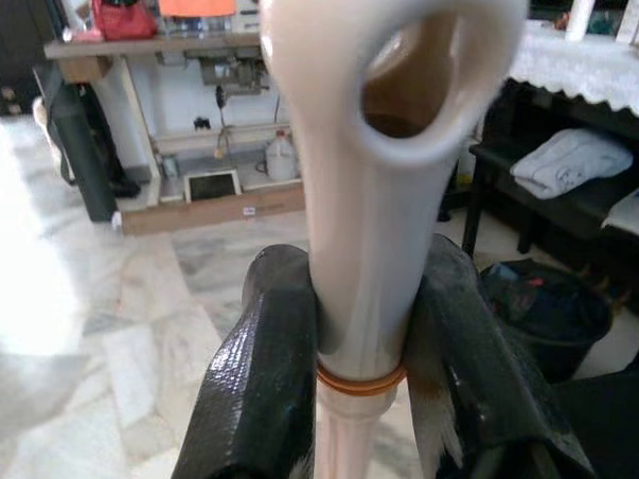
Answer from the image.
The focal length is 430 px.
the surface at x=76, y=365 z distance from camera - 120 cm
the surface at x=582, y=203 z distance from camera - 99 cm
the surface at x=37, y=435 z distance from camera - 103 cm
